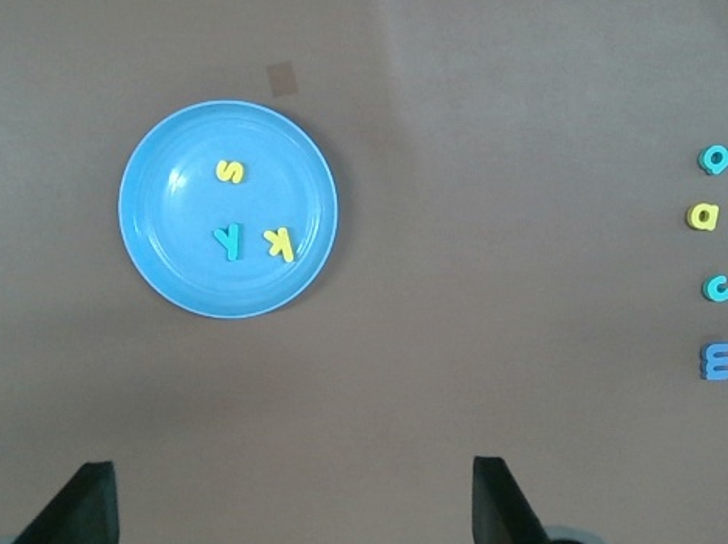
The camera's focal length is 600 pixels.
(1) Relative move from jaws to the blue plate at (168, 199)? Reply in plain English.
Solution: 14.6 cm to the left, 6.9 cm up and 40.4 cm forward from the fingertips.
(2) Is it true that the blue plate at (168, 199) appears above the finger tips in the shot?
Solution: Yes.
